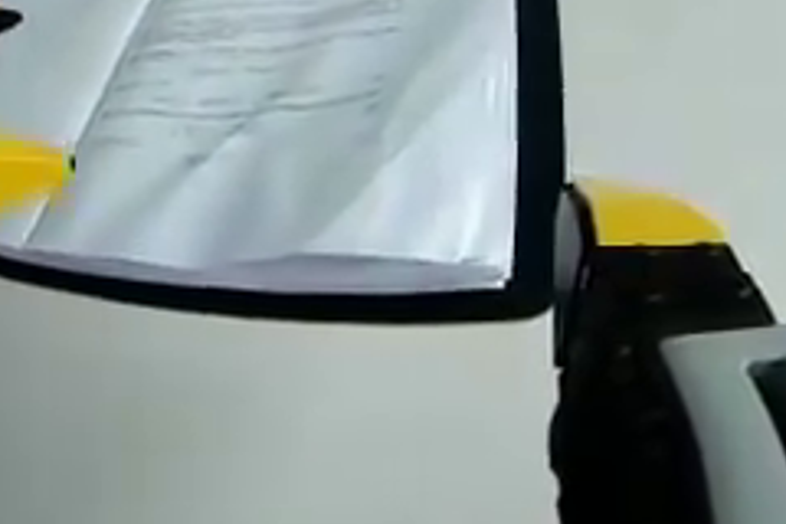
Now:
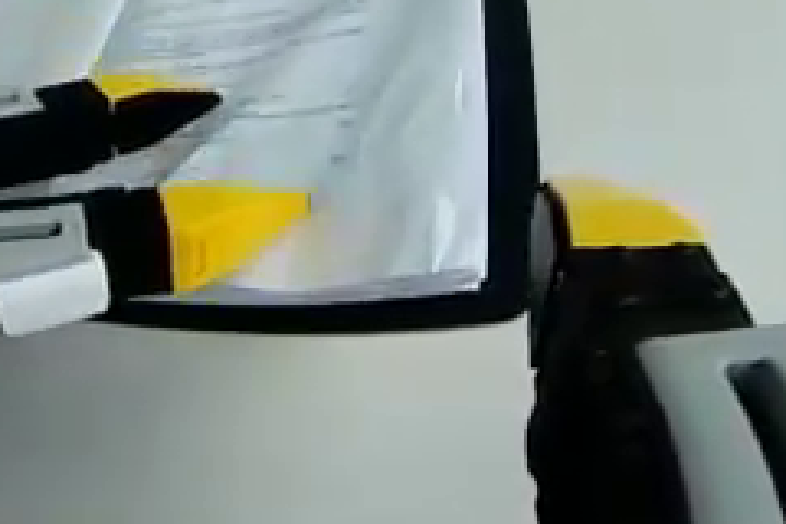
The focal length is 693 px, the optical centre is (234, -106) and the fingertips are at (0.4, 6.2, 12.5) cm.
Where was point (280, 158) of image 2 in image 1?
[308, 150]
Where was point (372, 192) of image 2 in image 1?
[400, 186]
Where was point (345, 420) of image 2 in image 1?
[365, 411]
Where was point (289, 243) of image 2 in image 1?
[317, 234]
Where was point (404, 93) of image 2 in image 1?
[432, 90]
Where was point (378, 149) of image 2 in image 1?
[405, 144]
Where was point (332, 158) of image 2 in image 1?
[359, 151]
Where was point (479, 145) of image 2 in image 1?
[508, 145]
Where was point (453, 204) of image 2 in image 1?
[480, 201]
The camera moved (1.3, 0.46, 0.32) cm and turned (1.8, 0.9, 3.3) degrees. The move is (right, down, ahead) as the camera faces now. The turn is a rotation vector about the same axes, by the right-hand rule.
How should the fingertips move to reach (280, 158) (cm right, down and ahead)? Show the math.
Match in image 1: (308, 150)
Lens distortion: too large to triangulate
Depth by eye ≈ 21.4 cm
Right of the camera ≈ 1.5 cm
Down from the camera ≈ 8.6 cm
Offset = (right, down, depth) - fingertips = (1.5, 8.6, 21.4) - (0.4, 6.2, 12.5) = (1.1, 2.4, 8.9) cm
Would closing now pinch that exact spot? no
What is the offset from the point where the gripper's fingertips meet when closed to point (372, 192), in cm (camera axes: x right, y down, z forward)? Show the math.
Match in image 1: (400, 186)
Lens distortion: too large to triangulate
Depth by eye ≈ 18.4 cm
Right of the camera ≈ 4.0 cm
Down from the camera ≈ 8.6 cm
Offset = (right, down, depth) - fingertips = (4.0, 8.6, 18.4) - (0.4, 6.2, 12.5) = (3.6, 2.4, 5.9) cm
Would closing now pinch that exact spot? no
